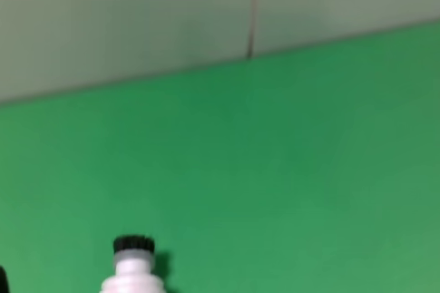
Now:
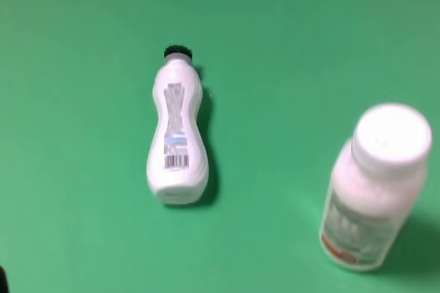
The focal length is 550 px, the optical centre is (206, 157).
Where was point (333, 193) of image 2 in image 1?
out of view
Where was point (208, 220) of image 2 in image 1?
out of view
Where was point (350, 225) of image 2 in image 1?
out of view
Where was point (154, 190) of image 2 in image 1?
out of view
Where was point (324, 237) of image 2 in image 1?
out of view
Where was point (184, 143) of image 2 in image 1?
out of view
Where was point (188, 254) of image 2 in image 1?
out of view
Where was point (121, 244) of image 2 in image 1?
out of view
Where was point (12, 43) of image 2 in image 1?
out of view
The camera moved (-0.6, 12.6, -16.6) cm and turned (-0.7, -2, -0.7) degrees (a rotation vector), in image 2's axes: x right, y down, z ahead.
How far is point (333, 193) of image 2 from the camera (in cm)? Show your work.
Match in image 1: out of view, so can't triangulate
Depth by eye ≈ 30.3 cm
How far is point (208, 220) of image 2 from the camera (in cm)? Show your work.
Match in image 1: out of view, so can't triangulate
Depth by eye ≈ 41.6 cm
